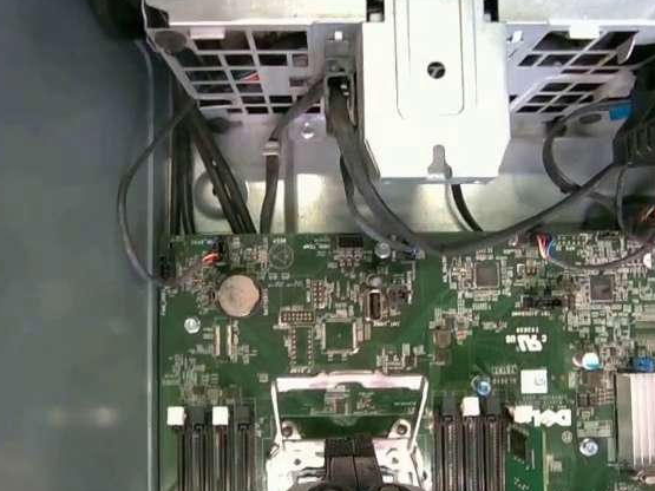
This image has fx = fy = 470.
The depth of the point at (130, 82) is 0.21 m.
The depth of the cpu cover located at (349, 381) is 0.23 m.
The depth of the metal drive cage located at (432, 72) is 0.16 m.
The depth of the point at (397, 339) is 0.23 m.
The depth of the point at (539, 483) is 0.20 m.
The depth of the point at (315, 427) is 0.22 m.
